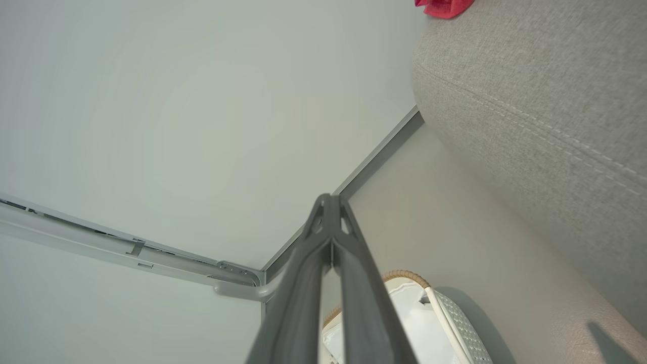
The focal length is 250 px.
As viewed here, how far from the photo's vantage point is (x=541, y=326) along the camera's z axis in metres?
0.35

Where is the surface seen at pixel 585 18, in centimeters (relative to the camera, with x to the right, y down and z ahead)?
(16.6, -10.3, 14.5)

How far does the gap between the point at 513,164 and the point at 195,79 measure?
58.0 cm

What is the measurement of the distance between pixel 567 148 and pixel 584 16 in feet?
0.28

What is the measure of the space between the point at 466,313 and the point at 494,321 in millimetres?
43

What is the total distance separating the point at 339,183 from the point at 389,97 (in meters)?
0.28

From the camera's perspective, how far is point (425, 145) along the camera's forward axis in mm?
672

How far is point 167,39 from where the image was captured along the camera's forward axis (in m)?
0.48

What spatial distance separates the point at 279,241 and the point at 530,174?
77.9 cm

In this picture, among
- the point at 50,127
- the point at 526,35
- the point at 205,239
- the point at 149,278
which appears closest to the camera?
the point at 526,35

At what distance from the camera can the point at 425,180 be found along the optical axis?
0.63m

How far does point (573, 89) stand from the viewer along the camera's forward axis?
0.482 ft

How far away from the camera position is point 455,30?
254 mm

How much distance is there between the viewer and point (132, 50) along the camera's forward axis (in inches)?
18.64

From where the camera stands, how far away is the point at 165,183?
65.6cm

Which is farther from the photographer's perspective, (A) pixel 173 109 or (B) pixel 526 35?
(A) pixel 173 109

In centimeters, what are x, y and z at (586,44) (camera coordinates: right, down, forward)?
(16.2, -8.5, 14.3)

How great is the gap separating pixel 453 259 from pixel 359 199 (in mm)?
355

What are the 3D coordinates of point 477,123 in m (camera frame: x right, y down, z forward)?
(0.143, -0.054, 0.226)

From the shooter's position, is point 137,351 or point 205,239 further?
point 205,239

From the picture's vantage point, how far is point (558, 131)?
0.510 ft

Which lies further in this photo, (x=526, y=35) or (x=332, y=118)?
(x=332, y=118)

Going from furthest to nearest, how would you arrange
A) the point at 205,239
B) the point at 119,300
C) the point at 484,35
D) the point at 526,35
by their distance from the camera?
1. the point at 205,239
2. the point at 119,300
3. the point at 484,35
4. the point at 526,35
